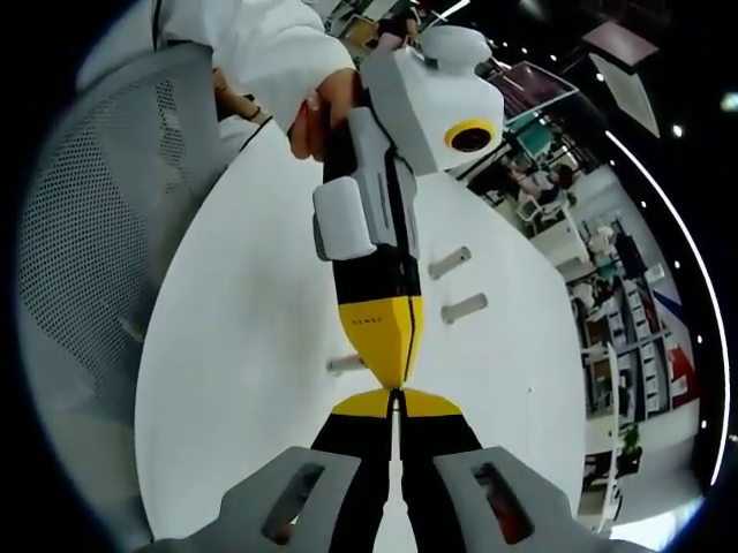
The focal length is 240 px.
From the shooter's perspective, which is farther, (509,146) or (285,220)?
(509,146)

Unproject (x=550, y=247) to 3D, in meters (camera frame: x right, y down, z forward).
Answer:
(2.271, -0.489, 2.786)

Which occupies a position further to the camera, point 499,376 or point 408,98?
point 499,376

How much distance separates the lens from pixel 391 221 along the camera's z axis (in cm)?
10.5

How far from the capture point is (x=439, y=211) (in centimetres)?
44.0

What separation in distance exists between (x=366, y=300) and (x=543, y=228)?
3.816m

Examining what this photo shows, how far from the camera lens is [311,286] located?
239 mm

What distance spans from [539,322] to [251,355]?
618mm

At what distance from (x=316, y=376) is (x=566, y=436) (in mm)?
728

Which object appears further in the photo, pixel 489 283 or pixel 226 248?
pixel 489 283

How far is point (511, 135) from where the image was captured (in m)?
1.345

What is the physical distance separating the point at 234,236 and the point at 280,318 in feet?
0.314

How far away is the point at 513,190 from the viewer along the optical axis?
1.992 m

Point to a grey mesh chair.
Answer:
[105,195]

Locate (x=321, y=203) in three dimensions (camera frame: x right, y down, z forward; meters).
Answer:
(-0.024, -0.031, 0.089)

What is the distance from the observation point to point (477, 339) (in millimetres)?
356

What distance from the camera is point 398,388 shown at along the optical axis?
107mm

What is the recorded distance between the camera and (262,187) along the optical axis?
248mm
